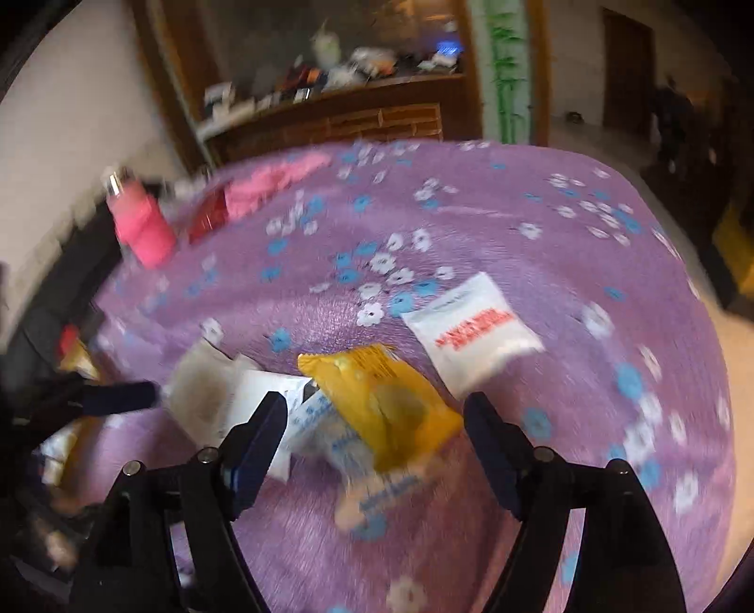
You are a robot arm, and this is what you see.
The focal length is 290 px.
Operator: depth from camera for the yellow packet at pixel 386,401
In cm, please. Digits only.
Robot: 13.4
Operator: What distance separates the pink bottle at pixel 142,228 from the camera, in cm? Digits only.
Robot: 32.5
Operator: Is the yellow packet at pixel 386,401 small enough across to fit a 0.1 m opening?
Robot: Yep.
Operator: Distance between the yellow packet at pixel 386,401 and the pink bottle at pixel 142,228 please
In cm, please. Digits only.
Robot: 45.0
